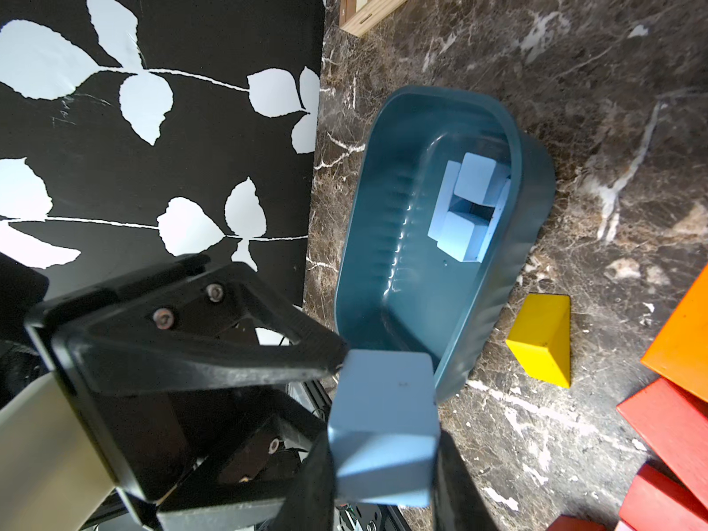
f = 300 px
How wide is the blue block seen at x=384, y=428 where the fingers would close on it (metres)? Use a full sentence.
The physical width of the blue block seen at x=384, y=428 comes out to 0.030 metres.

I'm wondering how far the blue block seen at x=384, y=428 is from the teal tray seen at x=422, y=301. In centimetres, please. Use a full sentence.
From the teal tray seen at x=422, y=301 to the blue block seen at x=384, y=428 it is 23.5 centimetres.

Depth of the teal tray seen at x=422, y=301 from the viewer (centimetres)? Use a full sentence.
The teal tray seen at x=422, y=301 has a depth from the camera of 31.0 centimetres.

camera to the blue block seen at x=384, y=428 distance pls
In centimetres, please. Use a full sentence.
The distance from the camera to the blue block seen at x=384, y=428 is 7.9 centimetres.

